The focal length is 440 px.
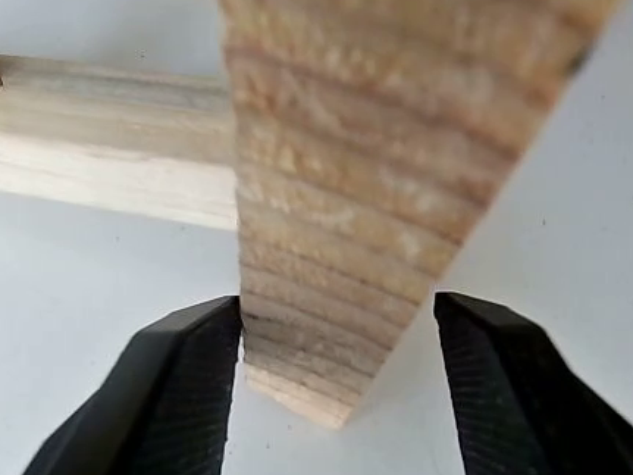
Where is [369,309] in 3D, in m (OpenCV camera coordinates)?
(0.009, 0.012, 0.071)

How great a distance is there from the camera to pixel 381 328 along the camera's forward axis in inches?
2.89

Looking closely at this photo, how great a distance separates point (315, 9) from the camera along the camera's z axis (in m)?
0.043

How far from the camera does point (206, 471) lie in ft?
0.240

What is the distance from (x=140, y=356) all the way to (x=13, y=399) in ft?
0.204

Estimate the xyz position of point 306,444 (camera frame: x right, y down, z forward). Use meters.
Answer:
(-0.002, 0.048, 0.100)

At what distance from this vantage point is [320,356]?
87 mm

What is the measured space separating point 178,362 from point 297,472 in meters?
0.049

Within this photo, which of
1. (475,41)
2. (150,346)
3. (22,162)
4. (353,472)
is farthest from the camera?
(22,162)

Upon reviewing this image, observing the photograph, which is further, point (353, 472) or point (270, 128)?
point (353, 472)

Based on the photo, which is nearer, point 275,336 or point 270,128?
point 270,128

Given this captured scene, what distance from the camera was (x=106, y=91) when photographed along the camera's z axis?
14.1 cm

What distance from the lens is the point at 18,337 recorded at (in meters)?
0.114

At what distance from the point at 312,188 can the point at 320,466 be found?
6.9 cm

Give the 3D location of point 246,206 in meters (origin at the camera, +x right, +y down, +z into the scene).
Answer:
(-0.010, -0.004, 0.065)

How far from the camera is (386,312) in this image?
0.229ft

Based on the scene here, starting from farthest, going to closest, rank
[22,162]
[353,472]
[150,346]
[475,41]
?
1. [22,162]
2. [353,472]
3. [150,346]
4. [475,41]

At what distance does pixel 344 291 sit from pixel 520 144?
34mm

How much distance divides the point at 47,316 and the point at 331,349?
80 millimetres

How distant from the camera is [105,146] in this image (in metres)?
0.125

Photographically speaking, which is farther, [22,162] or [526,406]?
[22,162]

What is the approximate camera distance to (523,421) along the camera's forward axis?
2.29 inches
